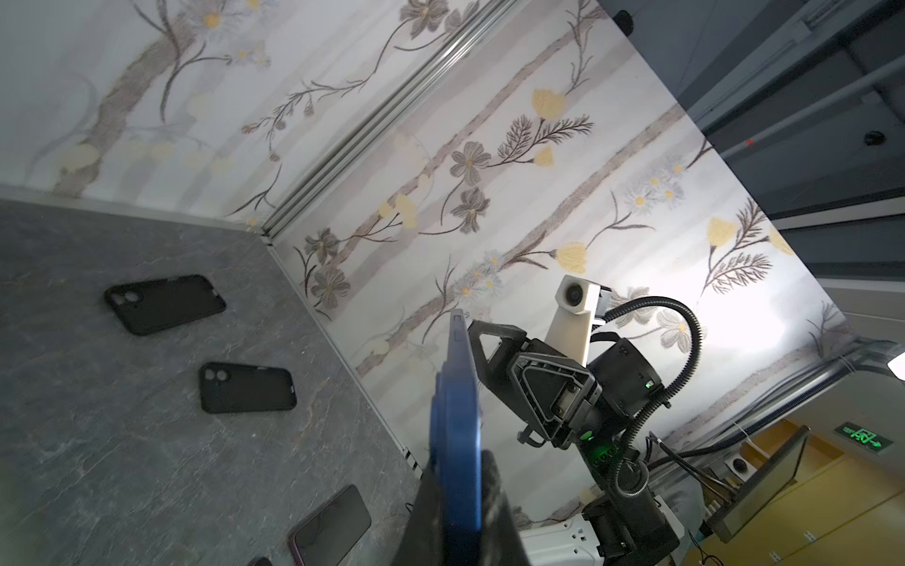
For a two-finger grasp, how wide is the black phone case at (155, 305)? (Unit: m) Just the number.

0.079

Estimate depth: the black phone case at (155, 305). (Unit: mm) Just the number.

460

